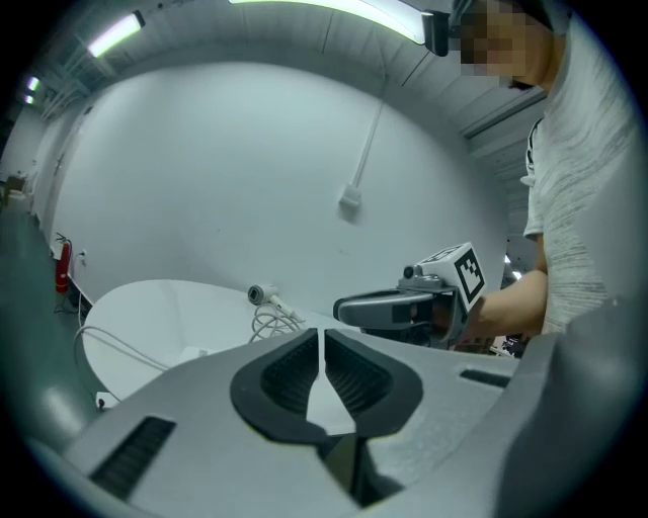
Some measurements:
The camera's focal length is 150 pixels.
the depth at the point at (232, 252)? Answer in a sentence.
It's roughly 60.7 centimetres from the lens.

the depth at the point at (434, 173)? Answer in a sentence.
It's roughly 83.8 centimetres from the lens.

the depth at the point at (303, 183)? Answer in a sentence.
It's roughly 66.2 centimetres from the lens.

the depth at the point at (384, 162)? Answer in a sentence.
It's roughly 74.9 centimetres from the lens.

the depth at the point at (221, 176)? Answer in a sentence.
It's roughly 57.9 centimetres from the lens.

the depth at the point at (340, 253)? Answer in a sentence.
It's roughly 71.0 centimetres from the lens.

Not the pixel distance, the real one: how far is the point at (232, 252) from the point at (405, 332)? Tell me briefly.
Around 68.0 centimetres.

Camera-to-point at (405, 332) range? Tell me briefly.
Somewhere near 14.9 centimetres.

